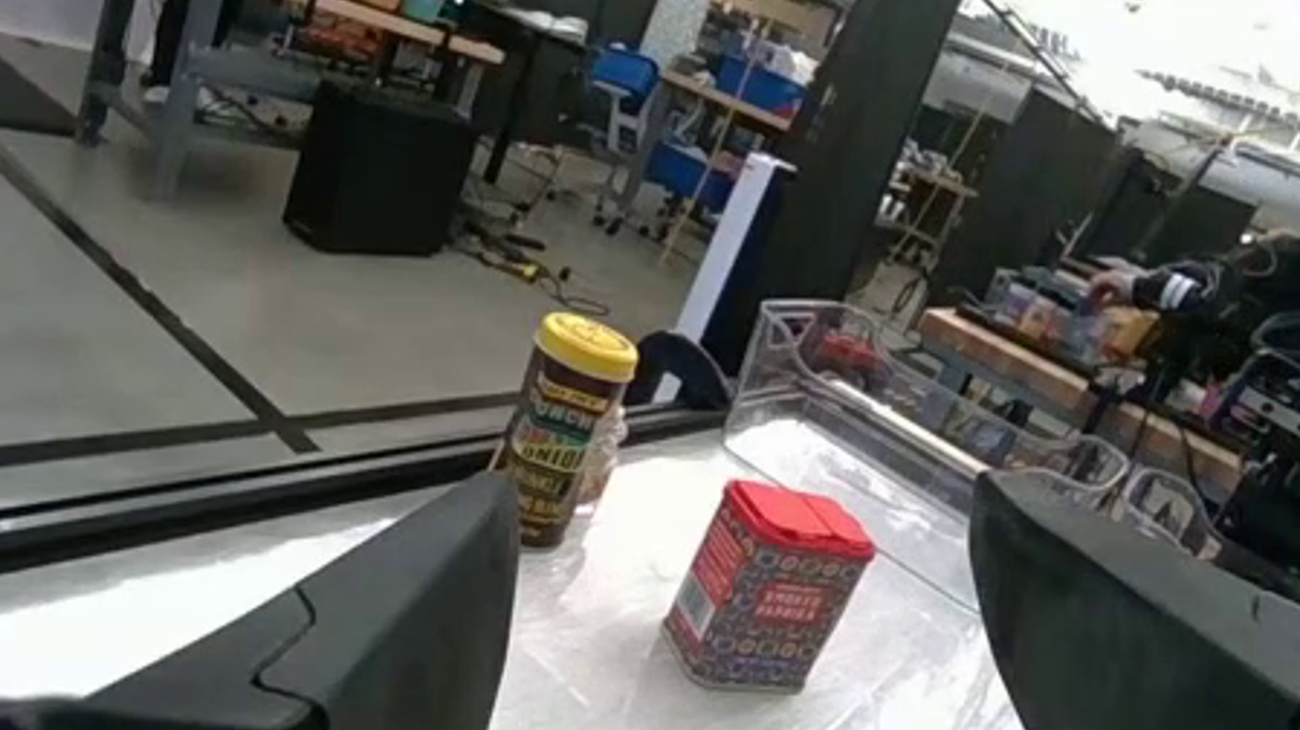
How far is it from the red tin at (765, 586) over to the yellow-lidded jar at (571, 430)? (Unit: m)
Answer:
0.114 m.
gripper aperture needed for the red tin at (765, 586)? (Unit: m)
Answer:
0.070 m.
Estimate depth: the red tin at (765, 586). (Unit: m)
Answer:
0.401 m.
